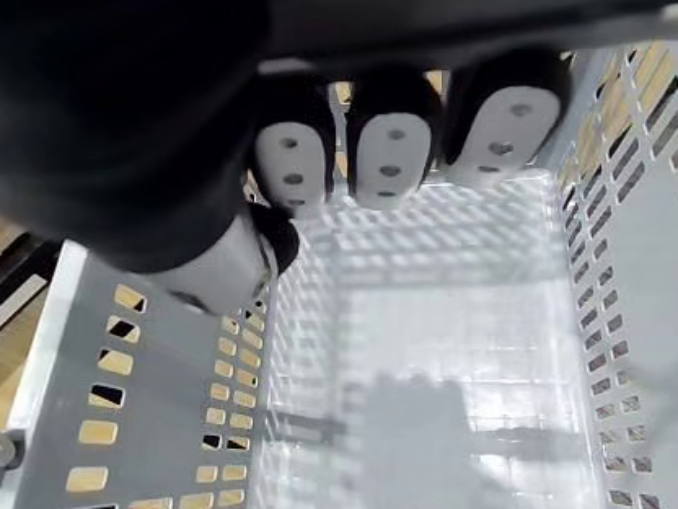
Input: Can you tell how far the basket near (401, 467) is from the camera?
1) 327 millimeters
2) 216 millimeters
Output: 1)
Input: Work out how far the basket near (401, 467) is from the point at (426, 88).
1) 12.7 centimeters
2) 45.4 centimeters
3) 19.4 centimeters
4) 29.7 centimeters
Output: 4)
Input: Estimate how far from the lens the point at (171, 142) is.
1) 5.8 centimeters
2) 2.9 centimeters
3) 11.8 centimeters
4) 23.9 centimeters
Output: 1)
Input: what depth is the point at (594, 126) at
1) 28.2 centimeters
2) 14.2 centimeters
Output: 1)
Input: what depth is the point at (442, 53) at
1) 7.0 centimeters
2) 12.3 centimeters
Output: 1)
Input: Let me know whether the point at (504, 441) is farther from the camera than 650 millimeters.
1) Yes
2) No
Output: 2)
